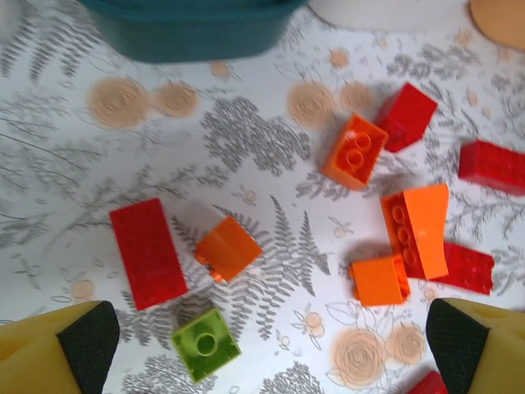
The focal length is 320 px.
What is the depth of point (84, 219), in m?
0.209
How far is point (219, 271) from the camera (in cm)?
20.4
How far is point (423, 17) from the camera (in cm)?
26.5
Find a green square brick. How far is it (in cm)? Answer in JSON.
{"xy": [205, 344], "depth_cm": 19.1}
